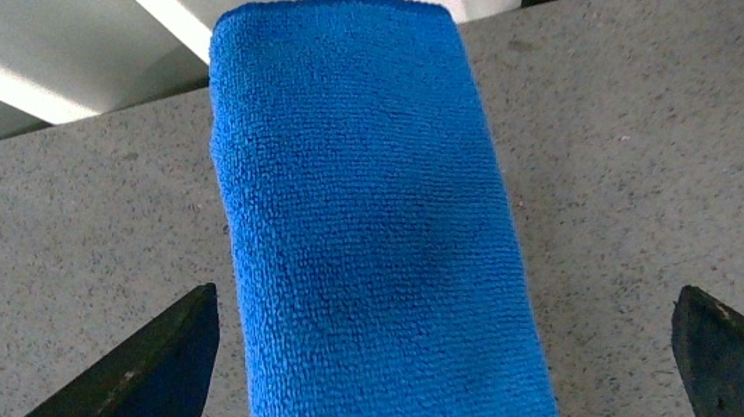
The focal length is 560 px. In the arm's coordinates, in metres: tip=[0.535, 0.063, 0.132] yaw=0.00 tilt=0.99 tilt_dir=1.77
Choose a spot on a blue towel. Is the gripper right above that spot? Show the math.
Blue towel: pixel (398, 385)
Where the gripper would land: (486, 370)
Offset right in the picture ~ -0.024 m
Offset up in the picture ~ -0.005 m
Picture right, in the arm's axes = (cos(yaw), sin(yaw)) = (cos(0.00), sin(0.00)) = (1.000, 0.000)
Picture up, in the arm's axes = (-sin(yaw), cos(yaw)) = (0.000, 1.000)
Move = offset right * picture right + offset up * picture up = -0.024 * (1.000, 0.000) + (-0.005) * (0.000, 1.000) = (-0.024, -0.005) m
Goal = tip + move = (0.535, 0.063) + (-0.024, -0.005) = (0.511, 0.058) m
Length of the move = sqrt((-0.024)**2 + (-0.005)**2) = 0.025 m
Lined up (within 0.02 m)? 0.025 >= 0.02, so no
